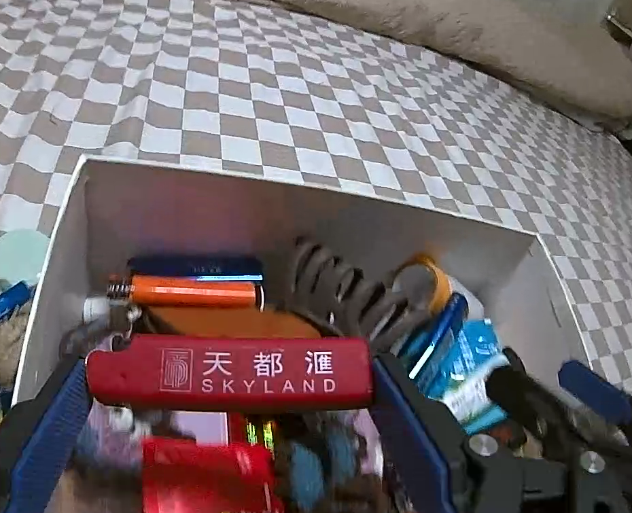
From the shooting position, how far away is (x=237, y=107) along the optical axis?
438 mm

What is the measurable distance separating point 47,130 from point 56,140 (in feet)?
0.057

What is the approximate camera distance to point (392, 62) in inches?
27.55

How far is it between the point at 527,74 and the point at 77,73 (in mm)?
952

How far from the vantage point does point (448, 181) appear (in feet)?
1.653

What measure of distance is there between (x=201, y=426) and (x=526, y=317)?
240 mm

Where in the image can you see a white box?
[66,260]

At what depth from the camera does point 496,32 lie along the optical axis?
0.789 meters

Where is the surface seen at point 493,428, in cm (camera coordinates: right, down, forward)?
(11.0, 9.9, 21.8)

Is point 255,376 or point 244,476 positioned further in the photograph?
point 244,476

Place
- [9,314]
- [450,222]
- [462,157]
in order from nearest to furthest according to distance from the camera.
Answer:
1. [9,314]
2. [450,222]
3. [462,157]

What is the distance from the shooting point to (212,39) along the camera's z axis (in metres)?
0.525

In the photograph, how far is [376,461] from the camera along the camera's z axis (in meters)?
0.174

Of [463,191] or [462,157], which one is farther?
[462,157]

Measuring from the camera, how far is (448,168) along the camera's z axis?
52.7cm

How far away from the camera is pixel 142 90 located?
1.299 feet

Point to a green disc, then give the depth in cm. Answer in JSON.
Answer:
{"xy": [19, 253], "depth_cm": 23.5}

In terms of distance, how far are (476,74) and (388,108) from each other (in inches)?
17.68

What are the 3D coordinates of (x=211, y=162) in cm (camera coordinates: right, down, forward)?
(-9.5, -8.8, 37.1)
